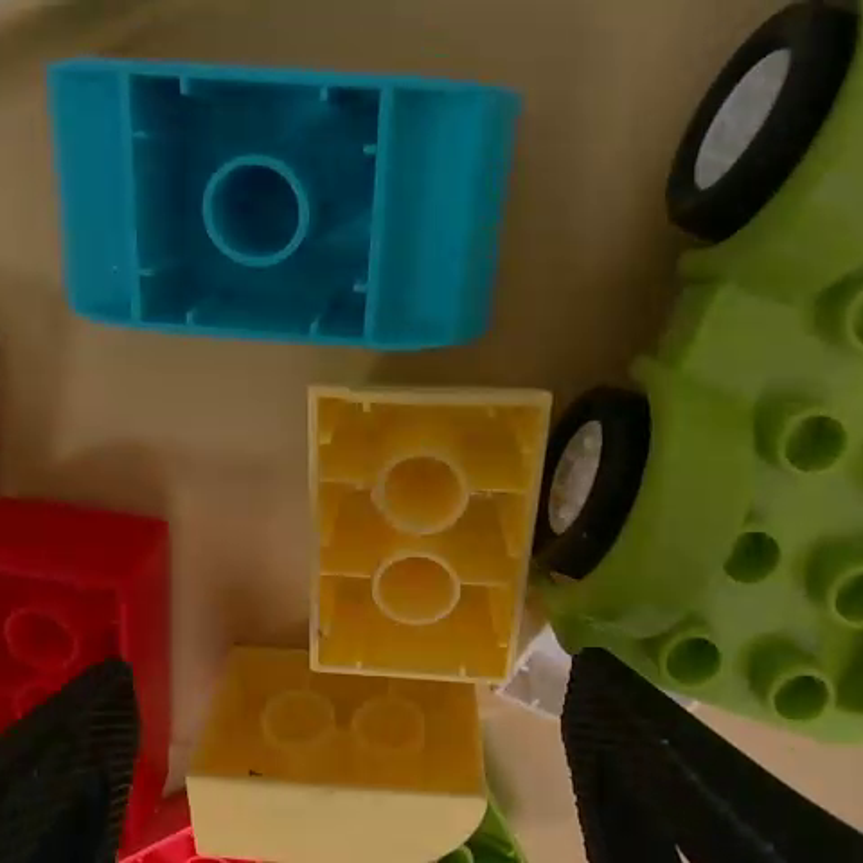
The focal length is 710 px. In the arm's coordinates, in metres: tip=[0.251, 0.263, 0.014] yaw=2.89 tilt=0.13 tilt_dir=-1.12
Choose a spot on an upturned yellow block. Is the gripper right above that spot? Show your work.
Upturned yellow block: at (416, 536)
Going straight down, the gripper lands at: (362, 620)
Gap right in the image ≈ 0.007 m
Gap up in the image ≈ 0.015 m
Image right, in the arm's axes = (cos(yaw), sin(yaw)) = (cos(2.89), sin(2.89)) = (-0.969, 0.249)
Image up, in the arm's axes = (-sin(yaw), cos(yaw)) = (-0.249, -0.969)
Move = gap right × image right + gap up × image up = 0.007 × (-0.969, 0.249) + 0.015 × (-0.249, -0.969) = (-0.011, -0.013) m
New position = tip + move = (0.251, 0.263) + (-0.011, -0.013) = (0.240, 0.250) m
Length of the move = √((-0.011)² + (-0.013)²) = 0.017 m
Lined up (within 0.02 m)? 0.017 < 0.02, so yes
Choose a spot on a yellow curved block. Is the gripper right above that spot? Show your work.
Yellow curved block: at (338, 765)
Going straight down, the gripper lands at: (362, 620)
Gap right in the image ≈ -0.003 m
Gap up in the image ≈ -0.027 m
Image right, in the arm's axes = (cos(yaw), sin(yaw)) = (cos(2.89), sin(2.89)) = (-0.969, 0.249)
Image up, in the arm's axes = (-sin(yaw), cos(yaw)) = (-0.249, -0.969)
Move = gap right × image right + gap up × image up = -0.003 × (-0.969, 0.249) + (-0.027) × (-0.249, -0.969) = (0.010, 0.025) m
New position = tip + move = (0.251, 0.263) + (0.010, 0.025) = (0.261, 0.288) m
Length of the move = √(0.010² + 0.025²) = 0.027 m
Lined up (within 0.02 m)? 0.027 ≥ 0.02, so no
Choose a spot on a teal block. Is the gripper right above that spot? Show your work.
Teal block: at (283, 202)
Going straight down, the gripper lands at: (362, 620)
Gap right in the image ≈ -0.011 m
Gap up in the image ≈ 0.062 m
Image right, in the arm's axes = (cos(yaw), sin(yaw)) = (cos(2.89), sin(2.89)) = (-0.969, 0.249)
Image up, in the arm's axes = (-sin(yaw), cos(yaw)) = (-0.249, -0.969)
Move = gap right × image right + gap up × image up = -0.011 × (-0.969, 0.249) + 0.062 × (-0.249, -0.969) = (-0.005, -0.063) m
New position = tip + move = (0.251, 0.263) + (-0.005, -0.063) = (0.246, 0.200) m
Length of the move = √((-0.005)² + (-0.063)²) = 0.063 m
Lined up (within 0.02 m)? 0.063 ≥ 0.02, so no
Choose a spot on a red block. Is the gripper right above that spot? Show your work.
Red block: at (56, 621)
Going straight down, the gripper lands at: (362, 620)
Gap right in the image ≈ -0.051 m
Gap up in the image ≈ -0.003 m
Image right, in the arm's axes = (cos(yaw), sin(yaw)) = (cos(2.89), sin(2.89)) = (-0.969, 0.249)
Image up, in the arm's axes = (-sin(yaw), cos(yaw)) = (-0.249, -0.969)
Move = gap right × image right + gap up × image up = -0.051 × (-0.969, 0.249) + (-0.003) × (-0.249, -0.969) = (0.050, -0.010) m
New position = tip + move = (0.251, 0.263) + (0.050, -0.010) = (0.301, 0.253) m
Length of the move = √(0.050² + (-0.010)²) = 0.051 m
Lined up (within 0.02 m)? 0.051 ≥ 0.02, so no
